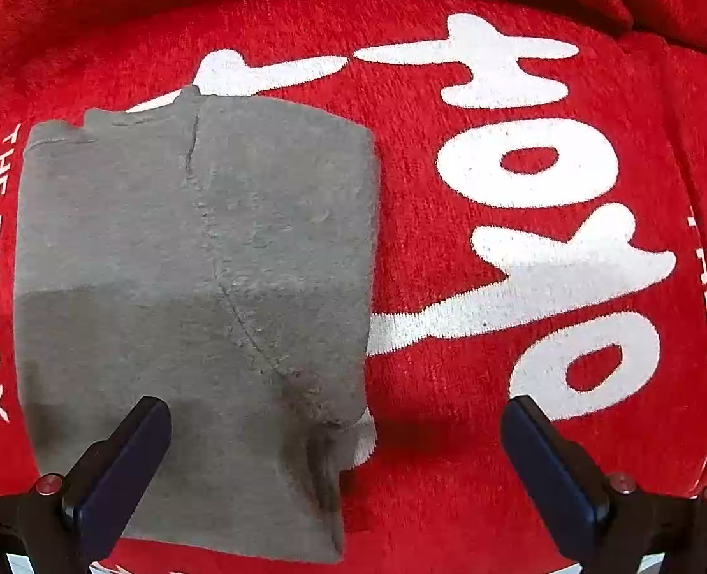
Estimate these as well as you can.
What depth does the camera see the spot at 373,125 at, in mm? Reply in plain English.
The range from the camera to the spot at 373,125 is 239 mm.

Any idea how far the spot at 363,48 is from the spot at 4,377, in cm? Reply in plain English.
In the real scene, the spot at 363,48 and the spot at 4,377 are separated by 41.0 cm, point to point.

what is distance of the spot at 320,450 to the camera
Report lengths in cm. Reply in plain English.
Along the camera's viewing axis, the spot at 320,450 is 18.2 cm out.

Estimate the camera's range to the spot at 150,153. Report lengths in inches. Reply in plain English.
From where the picture was taken, the spot at 150,153 is about 7.8 in away.

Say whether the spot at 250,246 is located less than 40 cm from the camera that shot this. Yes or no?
Yes.

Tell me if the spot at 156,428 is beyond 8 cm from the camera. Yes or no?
Yes.

